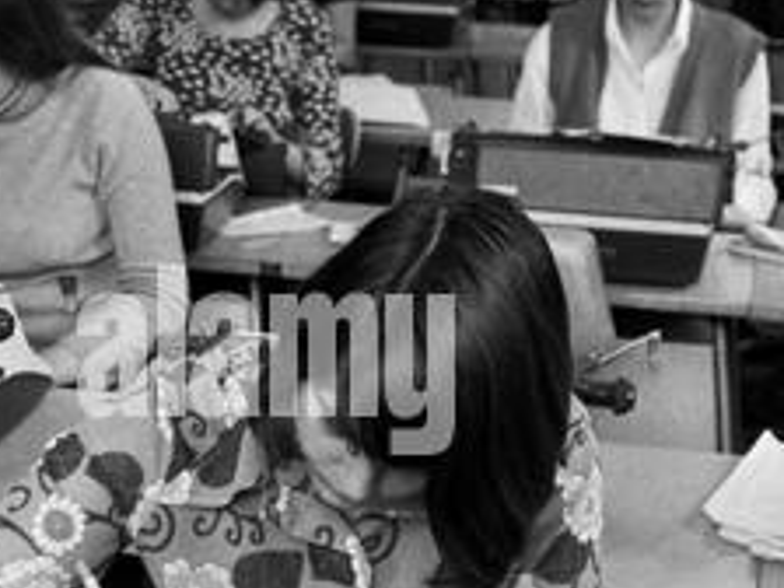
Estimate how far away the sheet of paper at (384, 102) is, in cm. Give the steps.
Endpoints: (340, 98), (425, 106)
Real span ≈ 15.4 cm
Span in the image = √((425 - 340)² + (106 - 98)²) = 85 px
Focal length ≈ 2520 px
Depth = focal length × real span / span in the image = 2520 × 15.4 / 85 = 456.6 cm
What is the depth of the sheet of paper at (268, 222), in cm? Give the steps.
Endpoints: (221, 233), (328, 219)
Real span ≈ 15.8 cm
Span in the image = √((328 - 221)² + (233 - 219)²) = 108 px
Depth = focal length × real span / span in the image = 2520 × 15.8 / 108 = 368.7 cm
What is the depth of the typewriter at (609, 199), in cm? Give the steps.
Endpoints: (447, 174), (725, 199)
Real span ≈ 36.1 cm
Span in the image = √((725 - 447)² + (199 - 174)²) = 279 px
Depth = focal length × real span / span in the image = 2520 × 36.1 / 279 = 326.1 cm
